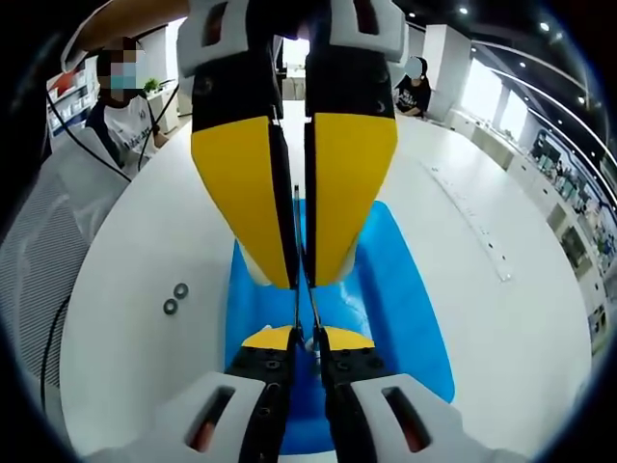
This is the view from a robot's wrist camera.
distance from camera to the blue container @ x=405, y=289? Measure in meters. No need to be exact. 0.13
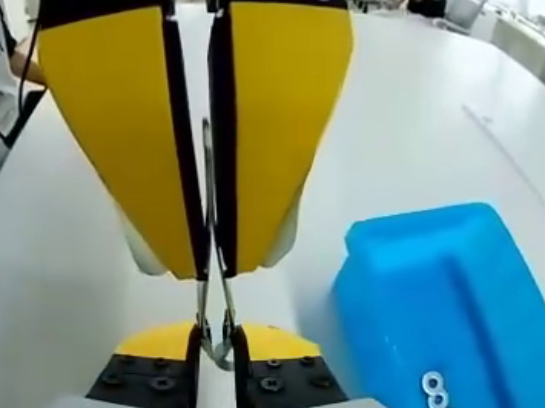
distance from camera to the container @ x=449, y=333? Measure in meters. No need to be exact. 0.18
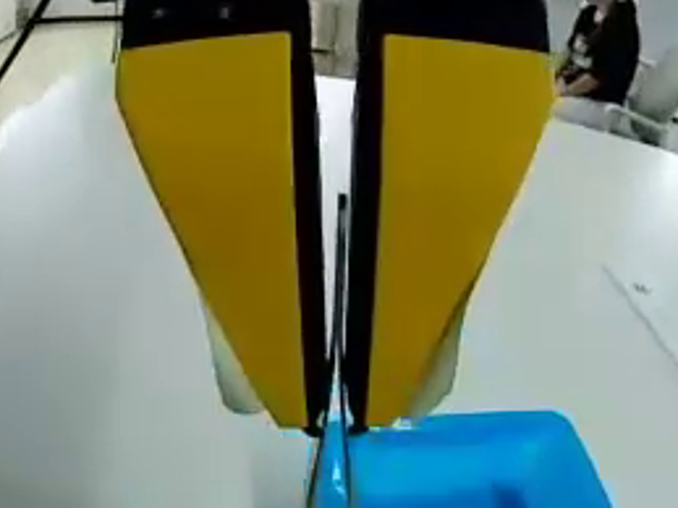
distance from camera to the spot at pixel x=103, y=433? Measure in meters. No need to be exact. 0.24
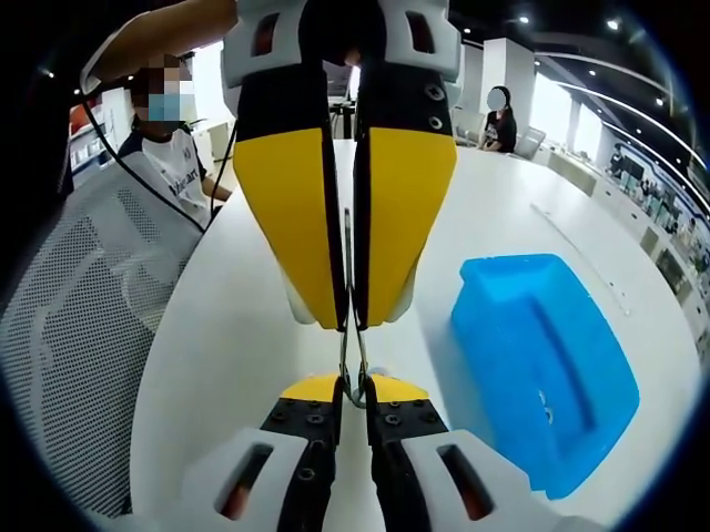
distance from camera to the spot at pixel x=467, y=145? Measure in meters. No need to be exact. 2.62
